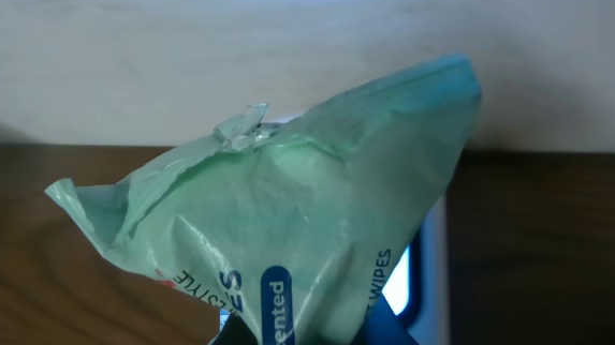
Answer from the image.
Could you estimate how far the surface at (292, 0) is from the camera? 0.166m
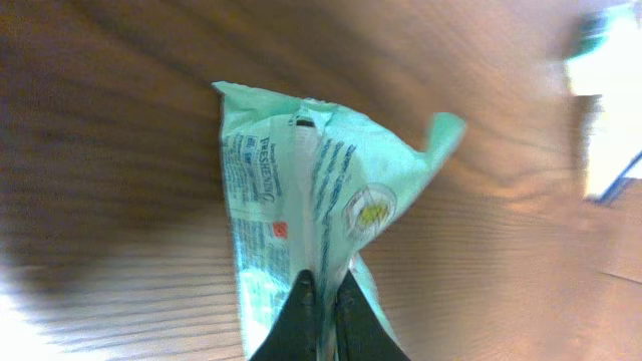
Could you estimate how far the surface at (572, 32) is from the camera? 0.322m
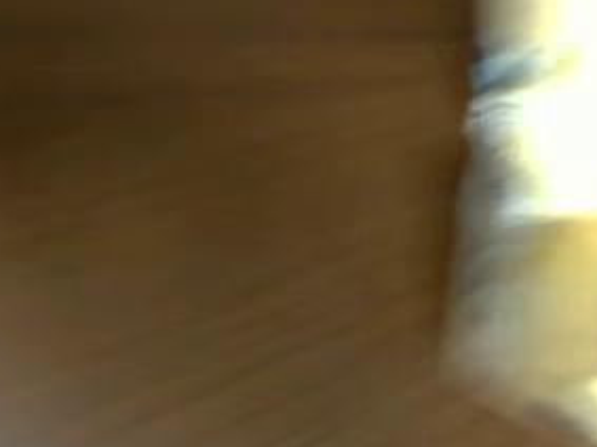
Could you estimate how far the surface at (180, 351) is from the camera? 0.189m
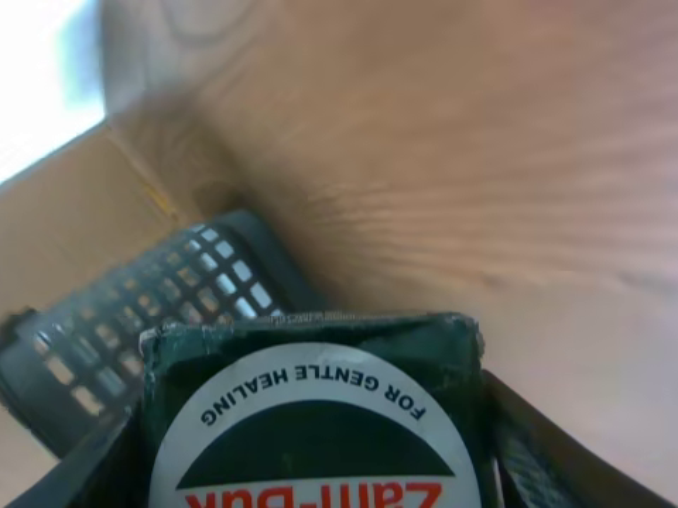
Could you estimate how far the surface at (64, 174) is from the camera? 0.710m
